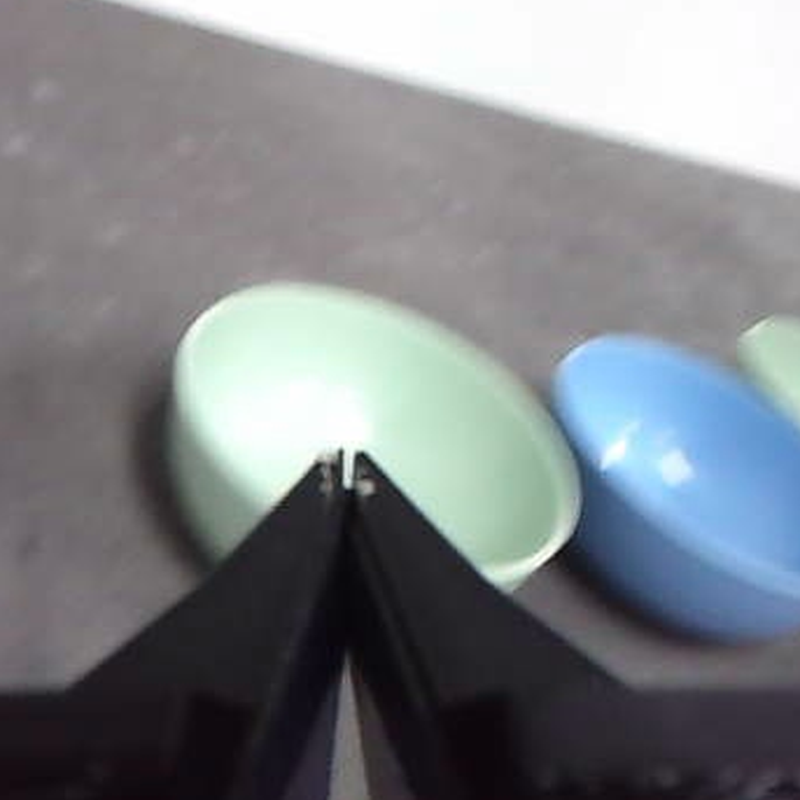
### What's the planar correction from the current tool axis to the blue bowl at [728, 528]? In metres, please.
0.160 m to the right / 0.183 m down.

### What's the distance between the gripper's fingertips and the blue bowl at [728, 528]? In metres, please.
0.359 m.

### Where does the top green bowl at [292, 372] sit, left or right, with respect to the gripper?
Left.

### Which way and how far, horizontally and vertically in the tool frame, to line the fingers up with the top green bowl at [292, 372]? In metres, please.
0.019 m to the left / 0.099 m down.

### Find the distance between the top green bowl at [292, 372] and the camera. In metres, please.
0.390 m.

